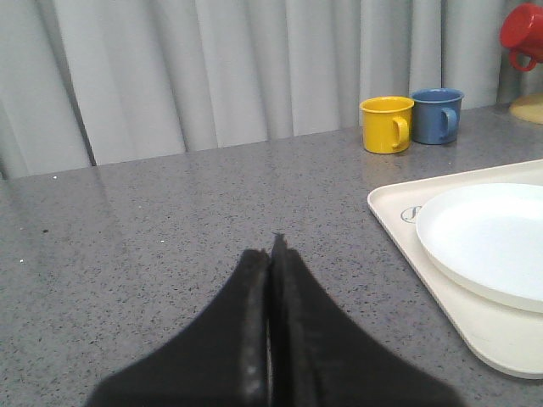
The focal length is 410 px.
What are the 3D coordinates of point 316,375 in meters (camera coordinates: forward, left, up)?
(0.064, -0.007, -0.029)

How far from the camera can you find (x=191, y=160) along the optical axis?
69.5 cm

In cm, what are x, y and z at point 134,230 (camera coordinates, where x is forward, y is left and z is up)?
(50.4, 16.6, -5.5)

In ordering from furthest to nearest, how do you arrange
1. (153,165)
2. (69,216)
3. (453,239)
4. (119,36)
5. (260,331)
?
(153,165)
(119,36)
(69,216)
(453,239)
(260,331)

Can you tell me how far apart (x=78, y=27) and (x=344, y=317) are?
0.67m

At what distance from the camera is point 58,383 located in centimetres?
31.0

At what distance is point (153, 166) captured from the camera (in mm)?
690

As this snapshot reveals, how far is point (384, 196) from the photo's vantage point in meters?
0.50

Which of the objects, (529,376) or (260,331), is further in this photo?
(529,376)

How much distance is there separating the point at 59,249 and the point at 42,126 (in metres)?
0.29

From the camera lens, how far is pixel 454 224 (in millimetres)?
434

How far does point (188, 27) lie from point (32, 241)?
1.265ft

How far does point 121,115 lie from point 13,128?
169 millimetres

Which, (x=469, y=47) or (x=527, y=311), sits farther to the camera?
(x=469, y=47)

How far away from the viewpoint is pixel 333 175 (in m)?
0.58

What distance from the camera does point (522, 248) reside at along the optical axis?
0.39 metres

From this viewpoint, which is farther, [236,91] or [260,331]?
[236,91]

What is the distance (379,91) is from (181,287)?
51.1 cm

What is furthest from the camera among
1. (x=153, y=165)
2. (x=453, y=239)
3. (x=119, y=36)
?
(x=153, y=165)

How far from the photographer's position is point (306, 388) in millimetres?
67

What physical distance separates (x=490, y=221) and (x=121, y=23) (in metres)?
0.57

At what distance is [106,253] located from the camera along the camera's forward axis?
0.47 meters

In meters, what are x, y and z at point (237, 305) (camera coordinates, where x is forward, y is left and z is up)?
(0.087, 0.007, -0.025)
